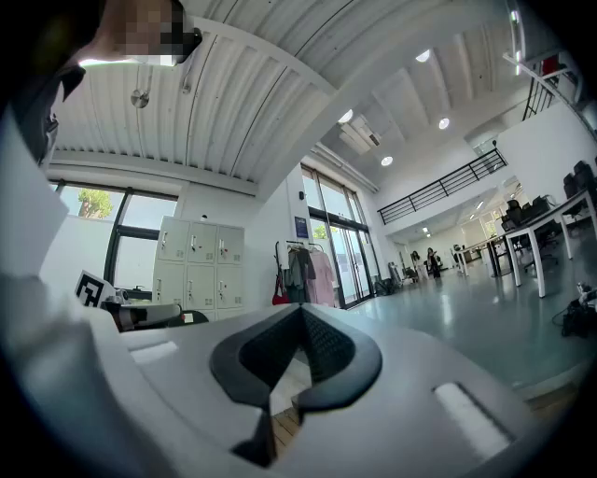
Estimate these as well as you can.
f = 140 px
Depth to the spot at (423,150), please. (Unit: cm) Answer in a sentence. Seen from the camera, the spot at (423,150) lies at a depth of 427 cm.
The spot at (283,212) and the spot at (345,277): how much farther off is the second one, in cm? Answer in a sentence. The camera's distance to the spot at (345,277) is greater than its distance to the spot at (283,212) by 94 cm.
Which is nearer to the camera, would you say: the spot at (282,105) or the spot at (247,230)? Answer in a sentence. When the spot at (282,105) and the spot at (247,230) are compared by distance to the camera, the closer is the spot at (282,105).
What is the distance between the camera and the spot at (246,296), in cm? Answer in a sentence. The z-distance from the camera to the spot at (246,296) is 174 cm.
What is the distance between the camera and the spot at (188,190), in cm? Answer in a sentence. The distance from the camera to the spot at (188,190) is 170 cm.
